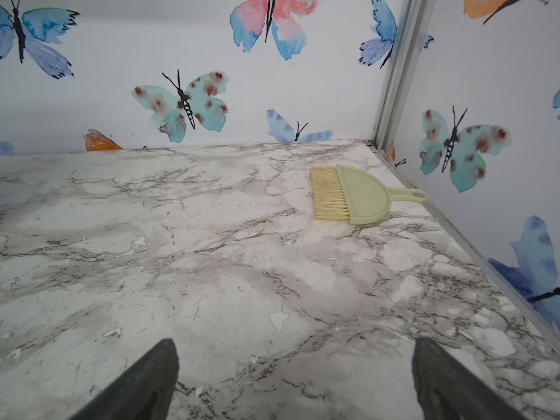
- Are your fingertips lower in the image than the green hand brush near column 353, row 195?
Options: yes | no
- yes
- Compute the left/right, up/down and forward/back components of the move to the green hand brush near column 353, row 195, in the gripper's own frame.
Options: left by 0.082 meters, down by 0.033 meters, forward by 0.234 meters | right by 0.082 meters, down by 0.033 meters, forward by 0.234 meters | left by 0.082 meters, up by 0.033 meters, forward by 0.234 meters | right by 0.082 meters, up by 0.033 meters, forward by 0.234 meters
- right by 0.082 meters, down by 0.033 meters, forward by 0.234 meters
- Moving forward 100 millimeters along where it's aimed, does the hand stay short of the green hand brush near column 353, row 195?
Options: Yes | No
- Yes
